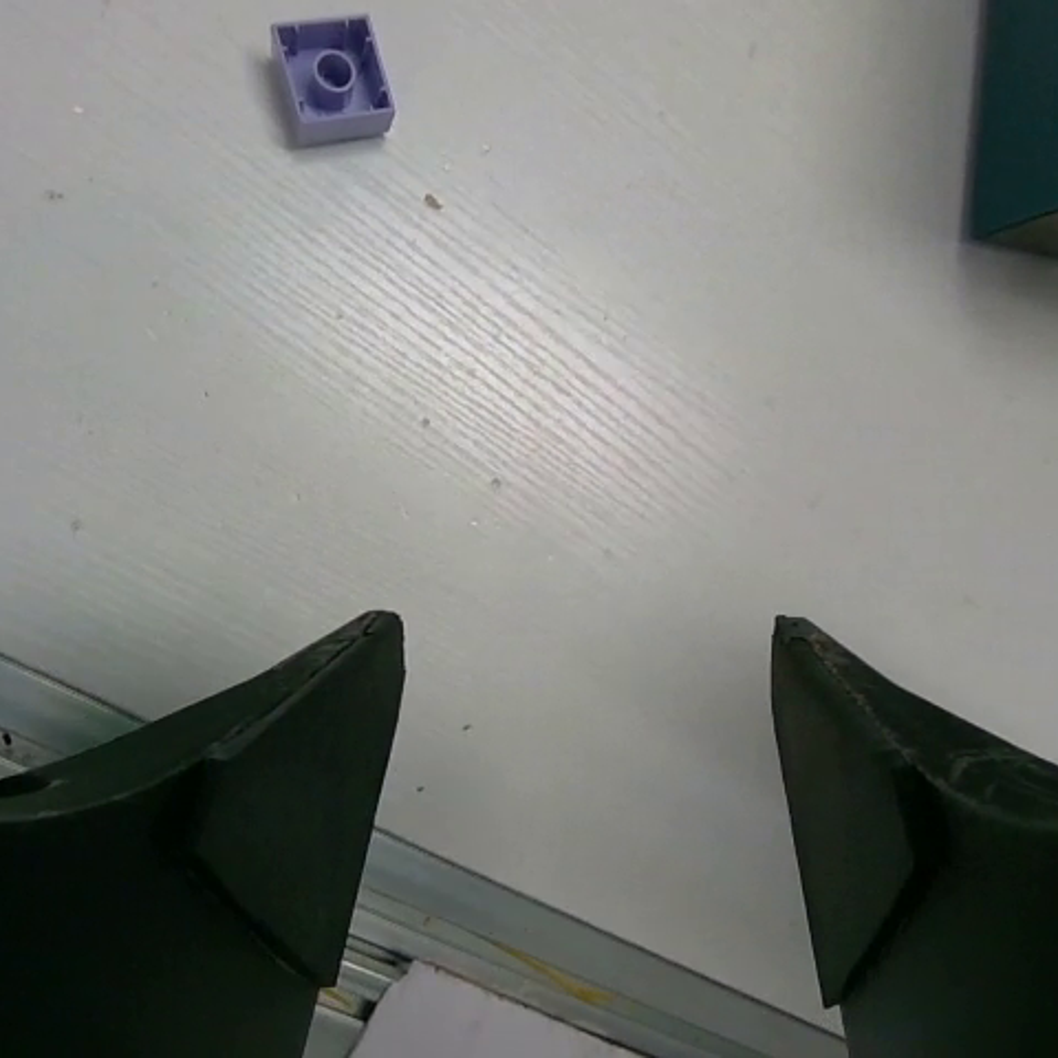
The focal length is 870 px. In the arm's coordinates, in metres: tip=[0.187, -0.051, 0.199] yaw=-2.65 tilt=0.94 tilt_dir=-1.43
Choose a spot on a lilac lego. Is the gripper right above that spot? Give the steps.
Lilac lego: at (338, 98)
Spot straight below the gripper: (387, 571)
Gap right in the picture ≈ -0.020 m
Gap up in the picture ≈ 0.157 m
Picture right, in the arm's axes = (cos(yaw), sin(yaw)) = (cos(-2.65), sin(-2.65)) = (-0.882, -0.472)
Picture up, in the arm's axes = (-sin(yaw), cos(yaw)) = (0.472, -0.882)
Move = gap right · picture right + gap up · picture up = -0.020 · (-0.882, -0.472) + 0.157 · (0.472, -0.882) = (0.092, -0.129) m
New position = tip + move = (0.187, -0.051) + (0.092, -0.129) = (0.279, -0.180) m
Length of the move = √(0.092² + (-0.129)²) = 0.158 m
Lined up (within 0.02 m)? 0.158 ≥ 0.02, so no
